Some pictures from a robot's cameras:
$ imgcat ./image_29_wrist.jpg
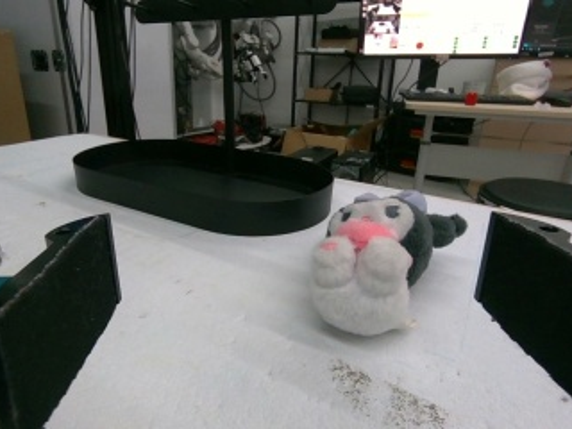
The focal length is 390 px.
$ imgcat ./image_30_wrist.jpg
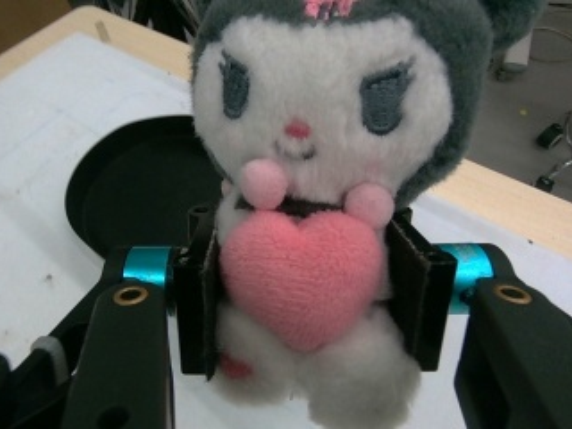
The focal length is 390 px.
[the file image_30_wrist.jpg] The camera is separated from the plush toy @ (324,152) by 0.08 m.
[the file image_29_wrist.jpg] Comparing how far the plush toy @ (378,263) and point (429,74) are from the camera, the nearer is the plush toy @ (378,263).
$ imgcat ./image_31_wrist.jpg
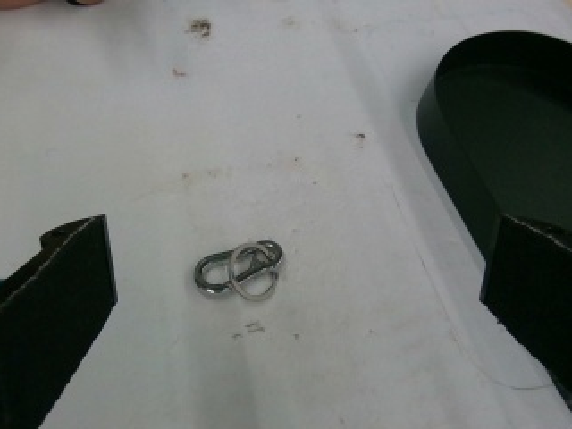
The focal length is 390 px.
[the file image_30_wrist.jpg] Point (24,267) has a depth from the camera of 0.31 m.
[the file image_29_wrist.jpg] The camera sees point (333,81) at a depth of 3.36 m.
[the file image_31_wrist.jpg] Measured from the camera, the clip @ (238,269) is 0.21 m away.
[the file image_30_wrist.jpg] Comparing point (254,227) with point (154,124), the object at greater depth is point (154,124).
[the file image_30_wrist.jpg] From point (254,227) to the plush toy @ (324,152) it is 0.02 m.
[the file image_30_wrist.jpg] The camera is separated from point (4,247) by 0.32 m.
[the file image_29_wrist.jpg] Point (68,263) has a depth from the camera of 0.07 m.
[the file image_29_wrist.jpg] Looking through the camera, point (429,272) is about 0.27 m away.
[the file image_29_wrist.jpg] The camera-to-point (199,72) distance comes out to 3.13 m.
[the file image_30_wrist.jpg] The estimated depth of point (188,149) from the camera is 0.37 m.
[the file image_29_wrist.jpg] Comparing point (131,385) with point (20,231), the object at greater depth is point (20,231).
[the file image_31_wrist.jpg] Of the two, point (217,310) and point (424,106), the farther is point (424,106).
